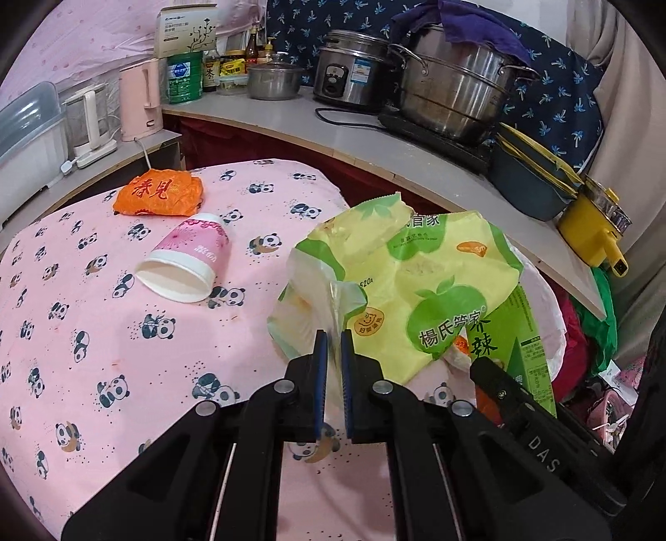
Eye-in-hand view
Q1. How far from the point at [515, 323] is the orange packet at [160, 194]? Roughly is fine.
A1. Roughly 39 centimeters.

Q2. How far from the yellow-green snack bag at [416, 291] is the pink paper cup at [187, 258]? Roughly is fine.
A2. Roughly 18 centimeters.

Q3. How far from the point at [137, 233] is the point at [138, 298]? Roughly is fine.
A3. Roughly 11 centimeters.

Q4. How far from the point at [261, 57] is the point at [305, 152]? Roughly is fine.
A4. Roughly 78 centimeters.

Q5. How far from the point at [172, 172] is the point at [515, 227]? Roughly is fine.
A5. Roughly 55 centimeters.

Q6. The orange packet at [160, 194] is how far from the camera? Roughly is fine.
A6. Around 27 centimeters.

